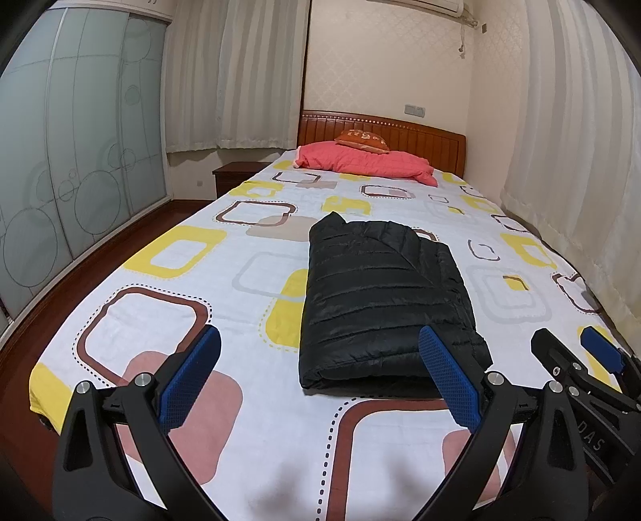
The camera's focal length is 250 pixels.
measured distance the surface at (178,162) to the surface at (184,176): 16 centimetres.
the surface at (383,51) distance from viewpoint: 142 centimetres.
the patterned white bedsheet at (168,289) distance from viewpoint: 43 centimetres.
